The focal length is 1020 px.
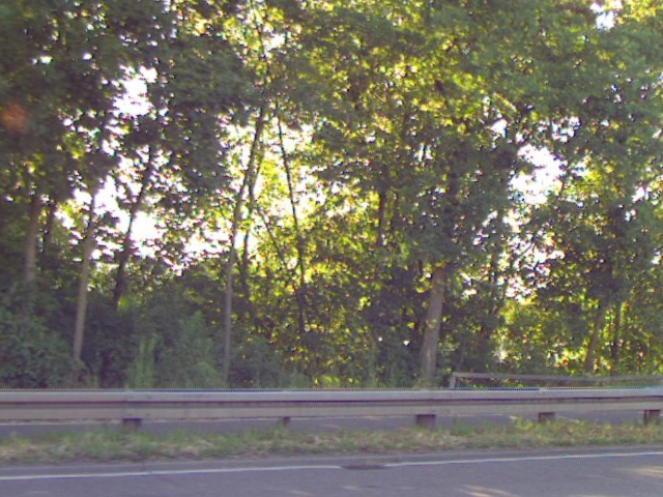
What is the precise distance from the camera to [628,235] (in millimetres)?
19710

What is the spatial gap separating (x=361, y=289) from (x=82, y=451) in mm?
8971

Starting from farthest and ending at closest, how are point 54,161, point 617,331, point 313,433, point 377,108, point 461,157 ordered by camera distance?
point 617,331, point 377,108, point 461,157, point 54,161, point 313,433

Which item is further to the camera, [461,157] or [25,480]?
[461,157]

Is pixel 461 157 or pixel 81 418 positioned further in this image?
pixel 461 157

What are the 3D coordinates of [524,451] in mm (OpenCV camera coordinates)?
(2448, 2489, 12922)

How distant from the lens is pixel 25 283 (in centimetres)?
1476

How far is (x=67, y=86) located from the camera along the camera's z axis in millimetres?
12844

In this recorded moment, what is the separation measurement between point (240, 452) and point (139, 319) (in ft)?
18.0

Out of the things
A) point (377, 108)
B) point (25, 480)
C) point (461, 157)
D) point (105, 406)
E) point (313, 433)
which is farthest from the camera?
point (377, 108)

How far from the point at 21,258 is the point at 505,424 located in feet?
27.6

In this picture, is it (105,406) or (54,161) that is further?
(54,161)

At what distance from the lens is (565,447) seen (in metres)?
13.5

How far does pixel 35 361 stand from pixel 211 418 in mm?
2761

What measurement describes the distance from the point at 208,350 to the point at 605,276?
858 cm

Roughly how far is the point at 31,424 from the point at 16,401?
6.78 ft

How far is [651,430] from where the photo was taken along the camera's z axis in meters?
14.5

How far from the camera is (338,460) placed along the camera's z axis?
1188 cm

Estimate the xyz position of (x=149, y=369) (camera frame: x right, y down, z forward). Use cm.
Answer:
(-280, 178, 1549)

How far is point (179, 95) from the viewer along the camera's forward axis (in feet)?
39.0

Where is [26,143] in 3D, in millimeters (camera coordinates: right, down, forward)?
(-3676, -1205, 12240)

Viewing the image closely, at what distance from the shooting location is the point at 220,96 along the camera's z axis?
13.0 m

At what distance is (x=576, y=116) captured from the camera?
16032mm
